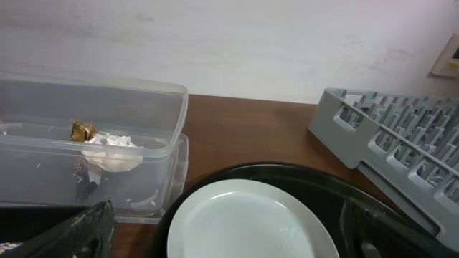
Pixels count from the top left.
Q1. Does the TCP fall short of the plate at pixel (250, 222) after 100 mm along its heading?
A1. Yes.

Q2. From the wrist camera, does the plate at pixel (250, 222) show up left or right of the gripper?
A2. right

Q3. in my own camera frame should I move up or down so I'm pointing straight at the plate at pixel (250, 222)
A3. down

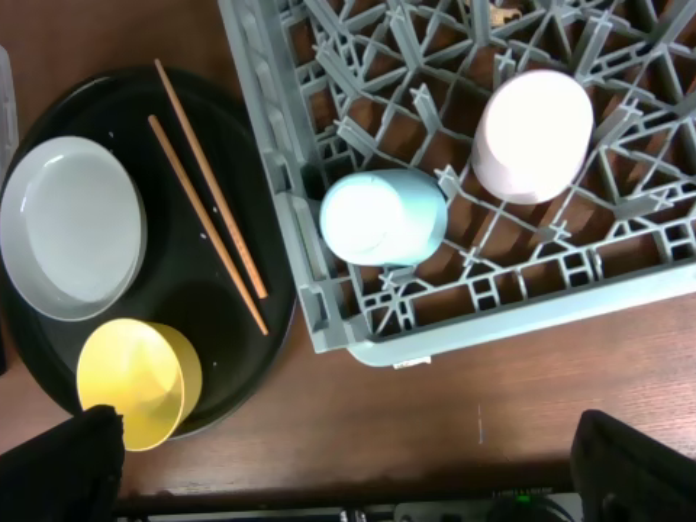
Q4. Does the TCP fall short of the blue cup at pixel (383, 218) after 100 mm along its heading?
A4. Yes.

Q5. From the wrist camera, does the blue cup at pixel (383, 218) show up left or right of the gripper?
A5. right

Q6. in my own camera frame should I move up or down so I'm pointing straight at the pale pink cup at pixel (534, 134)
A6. up

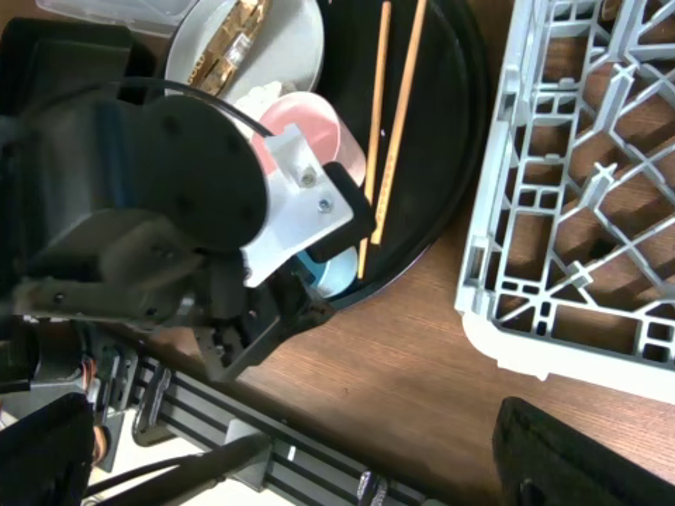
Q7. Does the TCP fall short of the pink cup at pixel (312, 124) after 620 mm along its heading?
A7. No.

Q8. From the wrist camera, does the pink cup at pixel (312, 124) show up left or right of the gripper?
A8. right

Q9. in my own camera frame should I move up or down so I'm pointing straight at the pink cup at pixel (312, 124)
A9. up

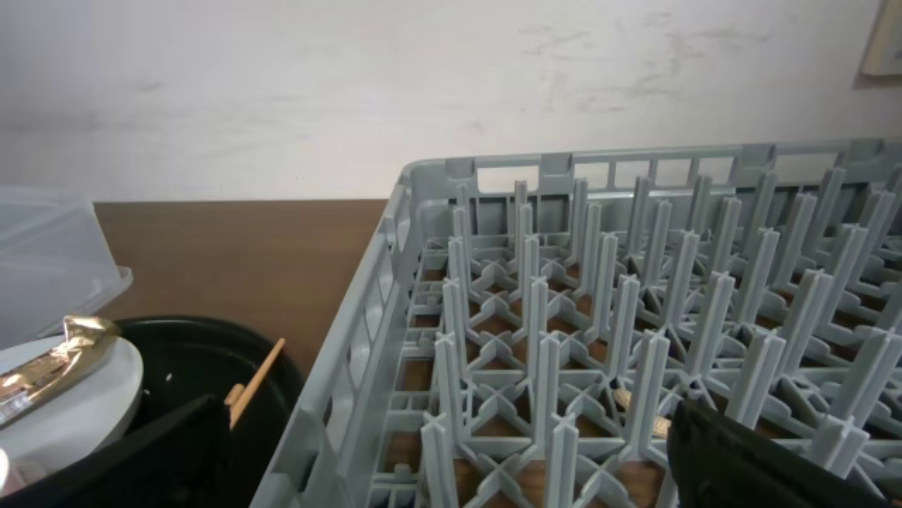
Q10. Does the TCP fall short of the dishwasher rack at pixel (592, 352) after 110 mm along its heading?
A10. Yes.

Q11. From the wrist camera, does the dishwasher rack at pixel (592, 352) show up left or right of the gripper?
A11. right

